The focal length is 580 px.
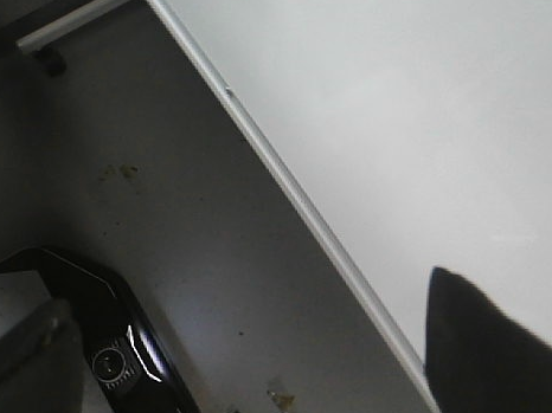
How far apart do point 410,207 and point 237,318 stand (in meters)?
0.742

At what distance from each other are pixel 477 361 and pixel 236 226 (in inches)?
40.65

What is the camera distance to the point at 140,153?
116.2 centimetres

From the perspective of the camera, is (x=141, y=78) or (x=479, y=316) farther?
(x=141, y=78)

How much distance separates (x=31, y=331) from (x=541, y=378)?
3.00 inches

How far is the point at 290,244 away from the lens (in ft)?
3.649

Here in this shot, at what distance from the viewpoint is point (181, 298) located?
1.083 metres

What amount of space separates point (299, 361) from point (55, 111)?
2.271ft

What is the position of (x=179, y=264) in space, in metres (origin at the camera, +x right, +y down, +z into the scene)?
(-0.183, 0.110, 1.101)

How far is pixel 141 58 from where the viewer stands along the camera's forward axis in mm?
1213

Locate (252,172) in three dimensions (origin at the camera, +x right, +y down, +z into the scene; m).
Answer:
(-0.046, -0.068, 1.152)

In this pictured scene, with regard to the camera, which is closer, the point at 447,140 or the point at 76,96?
the point at 447,140

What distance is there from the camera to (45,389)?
0.309 ft

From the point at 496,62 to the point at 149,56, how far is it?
1.011 metres

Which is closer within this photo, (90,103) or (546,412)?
(546,412)

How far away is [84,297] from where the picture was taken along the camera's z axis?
96.9 centimetres

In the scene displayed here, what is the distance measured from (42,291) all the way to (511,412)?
0.878 m

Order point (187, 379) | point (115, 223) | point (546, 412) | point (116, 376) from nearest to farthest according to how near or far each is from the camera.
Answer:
1. point (546, 412)
2. point (116, 376)
3. point (187, 379)
4. point (115, 223)

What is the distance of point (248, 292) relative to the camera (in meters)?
1.088

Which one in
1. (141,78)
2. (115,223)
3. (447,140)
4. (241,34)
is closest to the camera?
(447,140)

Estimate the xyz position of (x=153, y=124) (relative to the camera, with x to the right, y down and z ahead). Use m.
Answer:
(-0.251, -0.167, 1.178)

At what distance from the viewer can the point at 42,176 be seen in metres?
1.136

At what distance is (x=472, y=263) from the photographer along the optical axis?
359 mm
